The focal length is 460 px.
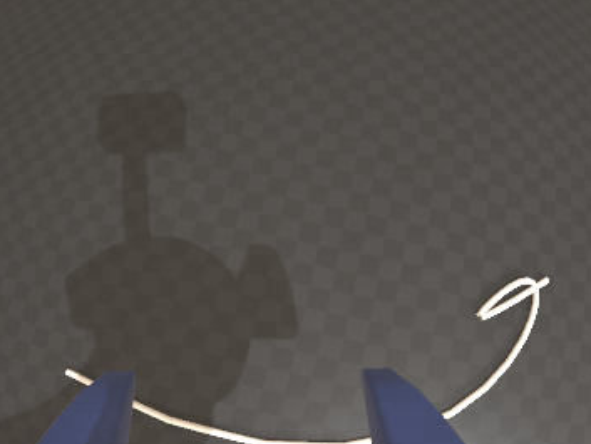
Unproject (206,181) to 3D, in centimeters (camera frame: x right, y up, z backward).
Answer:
(-6.5, 3.0, -33.8)

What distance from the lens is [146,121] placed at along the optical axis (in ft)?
1.18

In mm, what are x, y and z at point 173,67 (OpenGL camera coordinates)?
(-103, 136, -378)

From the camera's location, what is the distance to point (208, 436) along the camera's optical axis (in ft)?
0.90

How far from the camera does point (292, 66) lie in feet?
1.22

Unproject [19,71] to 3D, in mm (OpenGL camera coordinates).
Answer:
(-273, 160, -391)

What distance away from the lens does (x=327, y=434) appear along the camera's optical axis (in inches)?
10.78

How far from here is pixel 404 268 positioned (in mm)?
311

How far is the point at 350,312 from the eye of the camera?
0.30 meters

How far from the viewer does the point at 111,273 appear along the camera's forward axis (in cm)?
31.5

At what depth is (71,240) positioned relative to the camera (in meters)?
0.33

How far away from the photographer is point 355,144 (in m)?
0.34
